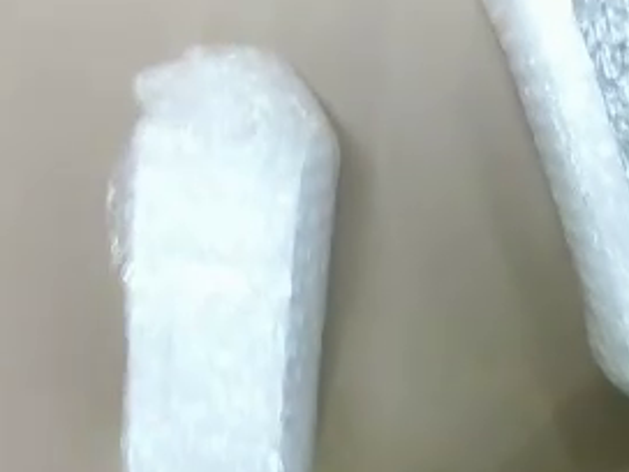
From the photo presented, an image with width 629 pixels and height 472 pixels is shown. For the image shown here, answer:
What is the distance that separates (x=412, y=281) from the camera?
0.30 meters

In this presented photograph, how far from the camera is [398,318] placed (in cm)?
30.6

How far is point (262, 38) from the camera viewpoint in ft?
0.97

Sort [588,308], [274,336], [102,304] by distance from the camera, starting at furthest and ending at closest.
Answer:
[102,304] → [588,308] → [274,336]

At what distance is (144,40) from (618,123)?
17.0cm

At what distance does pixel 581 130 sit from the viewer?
0.24 metres

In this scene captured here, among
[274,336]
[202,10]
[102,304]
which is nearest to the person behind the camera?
[274,336]

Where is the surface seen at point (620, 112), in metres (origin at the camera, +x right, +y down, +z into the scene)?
(0.089, -0.039, 0.236)

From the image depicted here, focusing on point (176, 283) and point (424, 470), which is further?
point (424, 470)

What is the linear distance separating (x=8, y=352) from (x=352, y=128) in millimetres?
165

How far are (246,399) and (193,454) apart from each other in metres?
0.03

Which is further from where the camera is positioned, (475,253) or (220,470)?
(475,253)

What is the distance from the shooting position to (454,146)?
294mm

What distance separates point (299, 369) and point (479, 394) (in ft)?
0.29

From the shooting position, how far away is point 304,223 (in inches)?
9.37

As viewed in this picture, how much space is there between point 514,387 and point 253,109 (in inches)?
5.84

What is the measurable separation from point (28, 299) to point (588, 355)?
8.61 inches

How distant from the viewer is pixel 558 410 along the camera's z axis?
0.995ft

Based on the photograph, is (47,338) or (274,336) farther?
(47,338)

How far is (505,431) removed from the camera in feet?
1.01

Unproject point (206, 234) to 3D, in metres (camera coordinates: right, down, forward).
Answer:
(-0.030, -0.001, 0.231)

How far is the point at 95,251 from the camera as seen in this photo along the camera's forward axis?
0.32 m

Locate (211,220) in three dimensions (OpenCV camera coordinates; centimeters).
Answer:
(-2.8, -0.5, 23.1)
